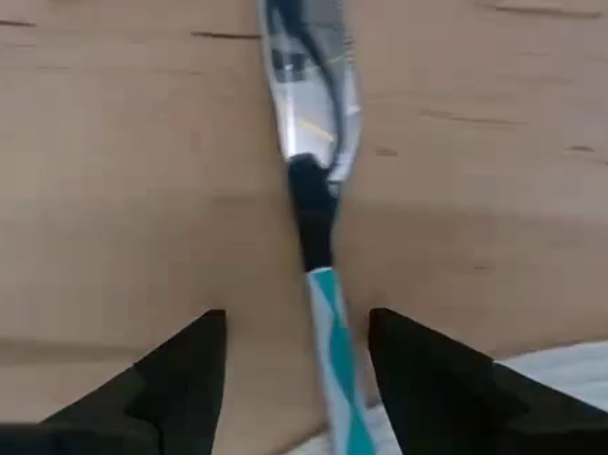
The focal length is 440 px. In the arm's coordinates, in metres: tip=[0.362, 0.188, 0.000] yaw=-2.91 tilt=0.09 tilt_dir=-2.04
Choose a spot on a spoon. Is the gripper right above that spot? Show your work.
Spoon: pixel (317, 217)
Going straight down, the gripper lands at: (299, 326)
Offset right in the picture: about 0.003 m
Offset up in the picture: about 0.027 m
Picture right, in the arm's axes = (cos(yaw), sin(yaw)) = (cos(-2.91), sin(-2.91)) = (-0.973, -0.230)
Picture up, in the arm's axes = (-sin(yaw), cos(yaw)) = (0.230, -0.973)
Move = offset right * picture right + offset up * picture up = 0.003 * (-0.973, -0.230) + 0.027 * (0.230, -0.973) = (0.003, -0.027) m
Target = tip + move = (0.362, 0.188) + (0.003, -0.027) = (0.365, 0.161) m
Distance to move = sqrt(0.003^2 + (-0.027)^2) = 0.027 m
Lined up (within 0.02 m)? 0.027 >= 0.02, so no
